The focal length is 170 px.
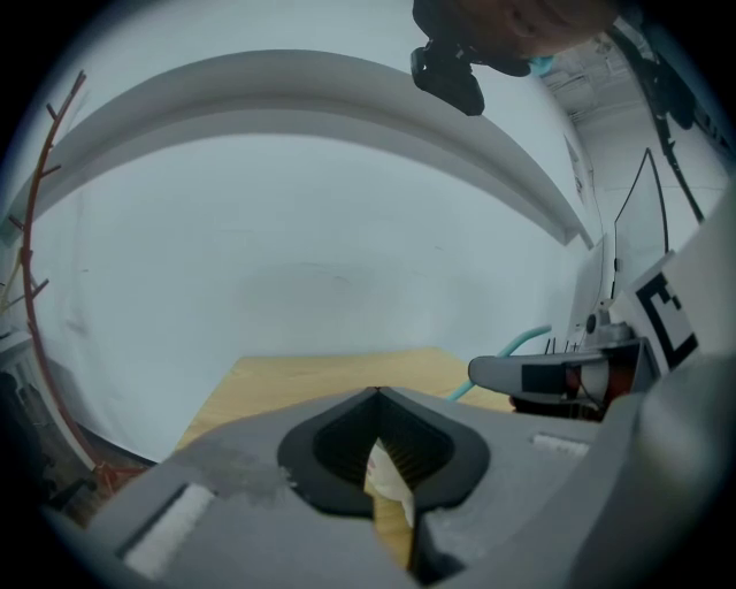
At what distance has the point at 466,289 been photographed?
22.00 inches

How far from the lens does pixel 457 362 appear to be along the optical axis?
0.431 metres

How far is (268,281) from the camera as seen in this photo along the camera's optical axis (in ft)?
1.217

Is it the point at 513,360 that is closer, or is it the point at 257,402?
the point at 513,360

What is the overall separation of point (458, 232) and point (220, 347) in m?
0.768

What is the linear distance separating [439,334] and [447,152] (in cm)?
61.8

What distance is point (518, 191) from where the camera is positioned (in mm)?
588

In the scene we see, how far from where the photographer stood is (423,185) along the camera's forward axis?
447 millimetres

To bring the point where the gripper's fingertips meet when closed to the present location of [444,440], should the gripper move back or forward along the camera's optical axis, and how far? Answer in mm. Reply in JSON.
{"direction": "back", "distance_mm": 56}

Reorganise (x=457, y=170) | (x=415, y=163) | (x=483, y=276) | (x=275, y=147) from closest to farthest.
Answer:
1. (x=275, y=147)
2. (x=415, y=163)
3. (x=457, y=170)
4. (x=483, y=276)

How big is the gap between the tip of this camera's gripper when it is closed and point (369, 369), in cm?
30.7

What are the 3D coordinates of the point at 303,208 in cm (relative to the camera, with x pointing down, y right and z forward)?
(-20.8, -15.6, 36.6)

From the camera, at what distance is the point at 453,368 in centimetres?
40.3

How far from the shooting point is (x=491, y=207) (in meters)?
0.544

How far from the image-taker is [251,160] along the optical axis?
0.990 feet

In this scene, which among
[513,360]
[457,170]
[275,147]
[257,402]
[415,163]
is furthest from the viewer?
[457,170]

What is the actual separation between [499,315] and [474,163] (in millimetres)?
623

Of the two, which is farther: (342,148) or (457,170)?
(457,170)

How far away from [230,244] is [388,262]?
0.392m

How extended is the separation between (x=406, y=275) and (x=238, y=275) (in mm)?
429

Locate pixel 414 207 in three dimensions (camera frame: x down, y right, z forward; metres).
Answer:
(-0.254, 0.127, 0.450)

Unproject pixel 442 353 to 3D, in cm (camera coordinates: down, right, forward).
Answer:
(17.0, 21.8, 48.6)

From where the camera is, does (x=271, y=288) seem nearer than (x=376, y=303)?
Yes

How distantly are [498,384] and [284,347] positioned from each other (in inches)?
17.31

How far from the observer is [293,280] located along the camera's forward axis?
1.277 ft

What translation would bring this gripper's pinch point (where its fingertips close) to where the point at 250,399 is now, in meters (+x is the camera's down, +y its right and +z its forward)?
(0.134, -0.226, 0.143)

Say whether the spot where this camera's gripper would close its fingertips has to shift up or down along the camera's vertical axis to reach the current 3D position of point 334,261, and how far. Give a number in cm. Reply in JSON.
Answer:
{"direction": "up", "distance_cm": 14.0}
